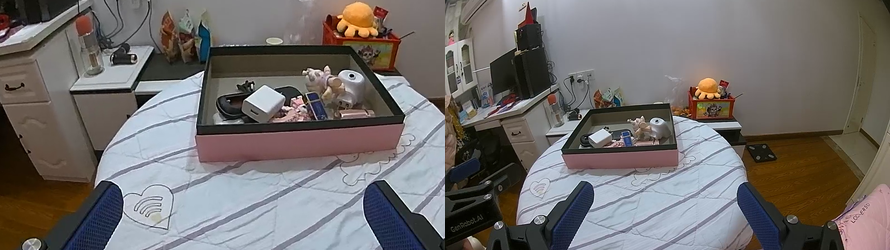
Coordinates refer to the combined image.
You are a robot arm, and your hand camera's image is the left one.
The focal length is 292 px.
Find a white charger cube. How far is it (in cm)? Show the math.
Pixel: (263, 103)
Edge pixels: (249, 95), (277, 113)
Size in the image = √((277 - 249)² + (113 - 95)²) = 33 px
Actual size ≈ 4.5 cm
Distance from the camera = focal length × actual size / size in the image = 292 × 4.5 / 33 = 39.8 cm
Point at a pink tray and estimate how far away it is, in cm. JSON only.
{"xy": [297, 140], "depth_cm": 36.0}
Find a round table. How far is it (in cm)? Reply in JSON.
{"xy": [272, 241], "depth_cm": 27.0}
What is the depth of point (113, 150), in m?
0.39
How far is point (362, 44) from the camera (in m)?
1.16
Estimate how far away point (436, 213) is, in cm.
27.3
